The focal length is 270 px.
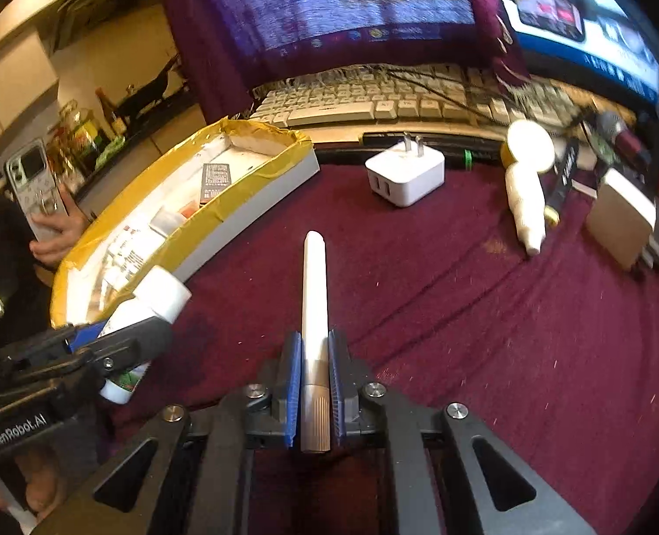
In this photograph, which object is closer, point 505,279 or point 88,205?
point 505,279

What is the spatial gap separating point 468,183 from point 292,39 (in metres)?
0.294

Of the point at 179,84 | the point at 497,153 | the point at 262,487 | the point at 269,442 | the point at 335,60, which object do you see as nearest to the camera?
the point at 269,442

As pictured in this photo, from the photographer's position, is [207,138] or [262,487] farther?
[207,138]

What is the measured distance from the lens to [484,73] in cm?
21.9

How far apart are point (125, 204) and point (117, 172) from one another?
27.99 inches

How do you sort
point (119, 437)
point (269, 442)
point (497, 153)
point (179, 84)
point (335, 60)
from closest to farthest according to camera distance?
1. point (269, 442)
2. point (119, 437)
3. point (497, 153)
4. point (335, 60)
5. point (179, 84)

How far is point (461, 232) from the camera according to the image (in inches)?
5.90

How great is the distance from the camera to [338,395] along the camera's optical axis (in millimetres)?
76

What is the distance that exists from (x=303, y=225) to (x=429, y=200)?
0.092 meters

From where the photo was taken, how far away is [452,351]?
4.36 inches

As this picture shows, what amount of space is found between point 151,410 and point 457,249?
0.699 ft

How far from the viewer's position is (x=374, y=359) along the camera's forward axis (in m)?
0.120

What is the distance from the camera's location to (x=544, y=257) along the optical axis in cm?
12.2

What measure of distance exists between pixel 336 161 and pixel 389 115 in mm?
82

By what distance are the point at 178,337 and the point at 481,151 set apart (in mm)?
269

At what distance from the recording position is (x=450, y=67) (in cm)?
24.0

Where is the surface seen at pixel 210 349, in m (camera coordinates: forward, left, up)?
(0.146, 0.071, -0.050)

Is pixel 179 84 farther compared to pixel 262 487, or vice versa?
pixel 179 84

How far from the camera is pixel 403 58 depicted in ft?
0.834

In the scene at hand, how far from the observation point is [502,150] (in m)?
0.164

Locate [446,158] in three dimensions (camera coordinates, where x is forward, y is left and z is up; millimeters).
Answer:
(186, -93, 86)

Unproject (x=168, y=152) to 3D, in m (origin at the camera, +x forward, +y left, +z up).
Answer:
(0.274, 0.200, 0.146)
